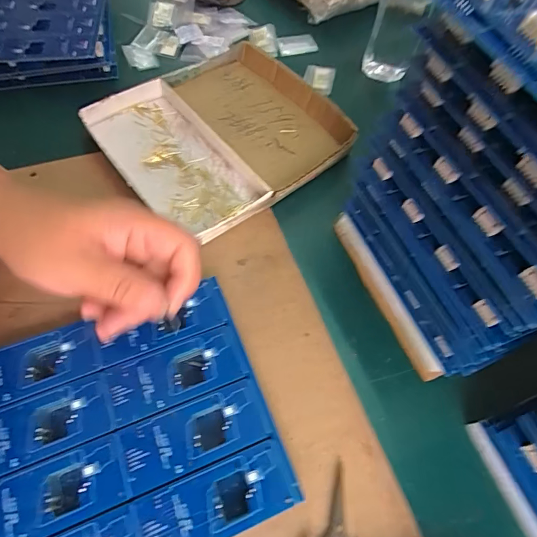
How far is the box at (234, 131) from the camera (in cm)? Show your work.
Edge pixels: (127, 186), (306, 82)
Physical size ≈ 21.0 cm
Apparent size = √((306 - 127)² + (186 - 82)²) = 207 px
Focal length ≈ 380 px
Distance from the camera = focal length × physical size / apparent size = 380 × 21.0 / 207 = 38.6 cm
